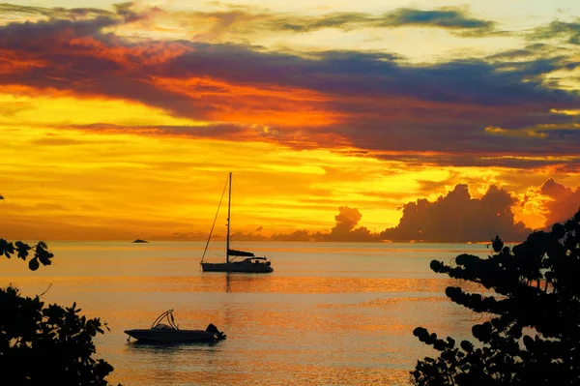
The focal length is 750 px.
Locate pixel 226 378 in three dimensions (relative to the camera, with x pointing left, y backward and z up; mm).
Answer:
(5007, -59594, -14676)

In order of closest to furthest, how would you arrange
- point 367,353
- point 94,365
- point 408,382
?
point 94,365 → point 408,382 → point 367,353

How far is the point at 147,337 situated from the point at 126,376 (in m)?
15.3

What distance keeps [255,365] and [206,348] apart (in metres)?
10.3

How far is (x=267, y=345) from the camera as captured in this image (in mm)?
75938

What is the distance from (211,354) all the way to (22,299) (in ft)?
195

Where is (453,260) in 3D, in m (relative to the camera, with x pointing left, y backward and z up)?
(-4.13, -19.00, -1.71)

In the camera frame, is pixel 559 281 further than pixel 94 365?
Yes

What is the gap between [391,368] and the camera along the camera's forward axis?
63531mm

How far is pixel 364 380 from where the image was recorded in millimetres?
58812

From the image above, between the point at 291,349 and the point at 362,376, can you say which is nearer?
the point at 362,376

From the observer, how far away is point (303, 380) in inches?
2318

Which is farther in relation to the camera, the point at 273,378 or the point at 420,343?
the point at 420,343

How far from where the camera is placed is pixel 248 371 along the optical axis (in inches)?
2445

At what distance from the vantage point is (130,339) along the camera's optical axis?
78562mm

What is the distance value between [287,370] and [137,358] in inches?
586

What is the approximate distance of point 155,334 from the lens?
7638cm

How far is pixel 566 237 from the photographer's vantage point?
17.6m

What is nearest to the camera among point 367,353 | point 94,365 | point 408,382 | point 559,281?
point 94,365

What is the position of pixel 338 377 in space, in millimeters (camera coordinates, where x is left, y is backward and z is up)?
(-3909, -60344, -14783)

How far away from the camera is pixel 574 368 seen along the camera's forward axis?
1678 centimetres

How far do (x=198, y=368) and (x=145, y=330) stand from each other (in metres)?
14.3

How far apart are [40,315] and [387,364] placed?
181 ft
